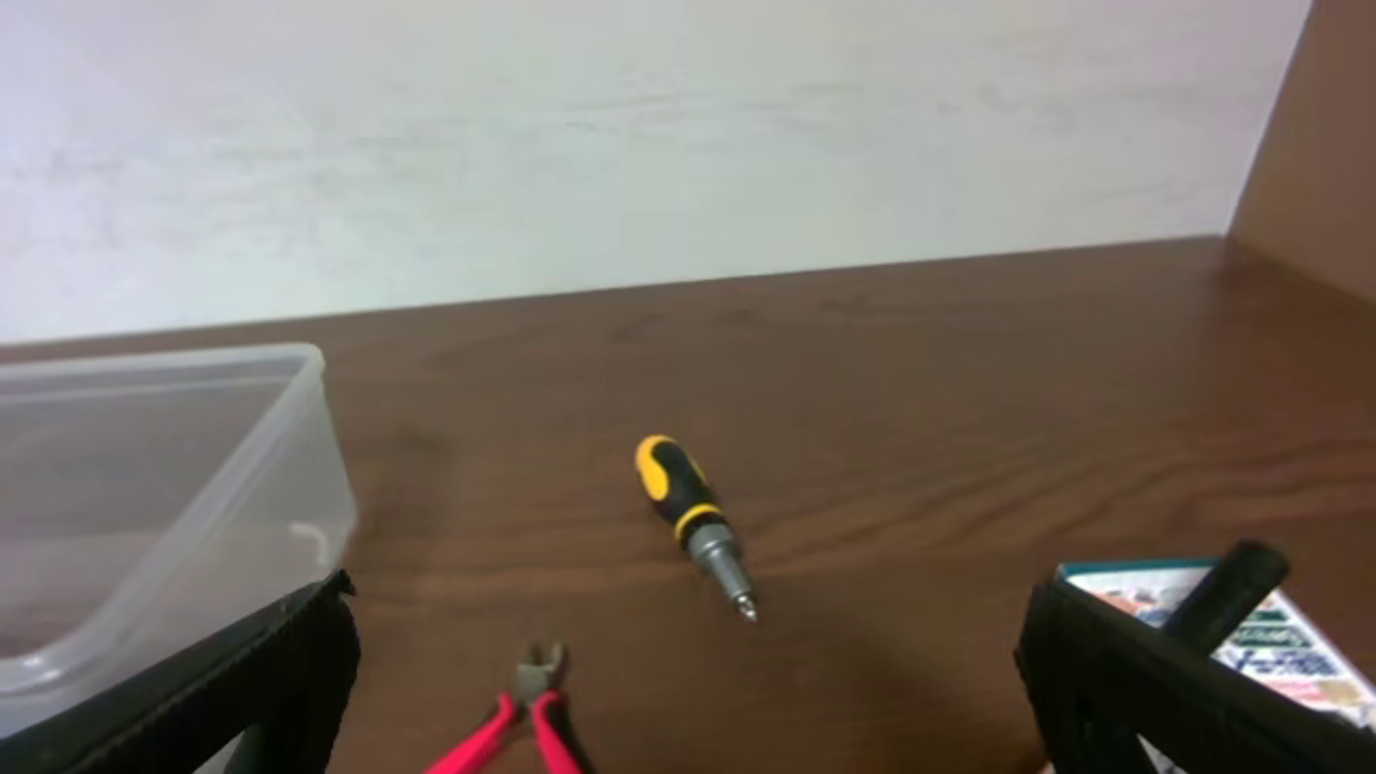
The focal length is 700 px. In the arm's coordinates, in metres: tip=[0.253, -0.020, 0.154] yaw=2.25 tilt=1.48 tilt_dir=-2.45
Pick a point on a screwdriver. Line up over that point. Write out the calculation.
Screwdriver: pixel (671, 474)
Spot straight below the gripper: below the picture
Error right in the picture ≈ -0.020 m
Error up in the picture ≈ 0.218 m
Picture right, in the arm's axes = (cos(yaw), sin(yaw)) = (cos(2.25), sin(2.25)) = (-0.628, 0.778)
Picture up, in the arm's axes = (-sin(yaw), cos(yaw)) = (-0.778, -0.628)
Move = error right × picture right + error up × picture up = -0.020 × (-0.628, 0.778) + 0.218 × (-0.778, -0.628) = (-0.157, -0.152) m
Goal = tip + move = (0.253, -0.020) + (-0.157, -0.152) = (0.096, -0.172) m
Length of the move = √((-0.157)² + (-0.152)²) = 0.219 m
Lined up already (within 0.02 m)? 0.219 ≥ 0.02, so no
